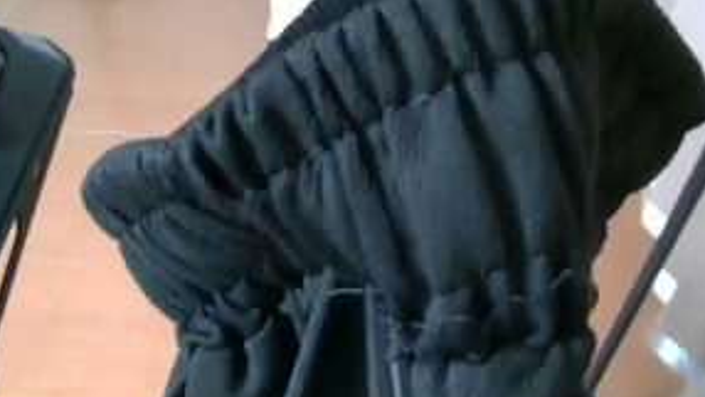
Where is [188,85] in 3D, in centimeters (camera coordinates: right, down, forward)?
(-40.9, -27.7, 201.8)

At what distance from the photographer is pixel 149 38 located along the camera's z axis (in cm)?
214.6

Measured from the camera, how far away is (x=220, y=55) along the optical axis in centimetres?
210.8

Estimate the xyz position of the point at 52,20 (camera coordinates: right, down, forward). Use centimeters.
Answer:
(-80.6, -47.2, 218.9)

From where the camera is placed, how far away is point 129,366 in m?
1.428

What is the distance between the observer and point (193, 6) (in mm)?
2267

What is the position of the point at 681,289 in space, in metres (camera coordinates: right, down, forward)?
(0.612, 0.172, 1.458)

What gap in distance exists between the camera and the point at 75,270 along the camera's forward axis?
158.1 cm

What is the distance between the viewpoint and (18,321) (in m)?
1.483

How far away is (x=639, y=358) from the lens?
152.9 centimetres

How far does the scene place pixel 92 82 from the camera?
2.003 m

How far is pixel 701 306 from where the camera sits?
1.381 meters
